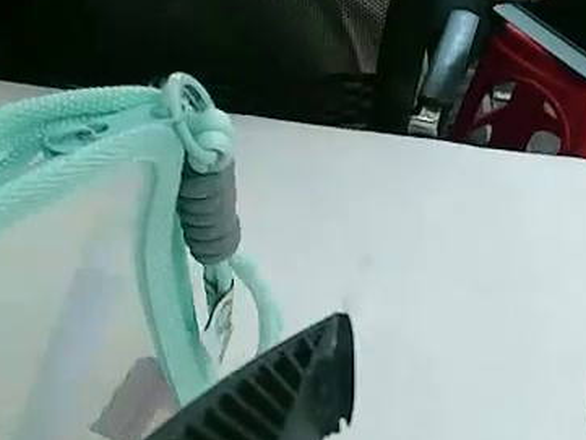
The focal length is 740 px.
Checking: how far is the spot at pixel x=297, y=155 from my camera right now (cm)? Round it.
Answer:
Approximately 46 cm.
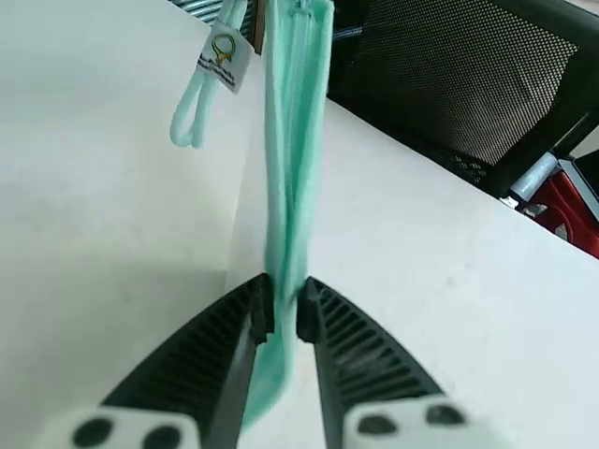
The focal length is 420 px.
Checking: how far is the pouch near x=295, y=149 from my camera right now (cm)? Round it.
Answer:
Approximately 15 cm.
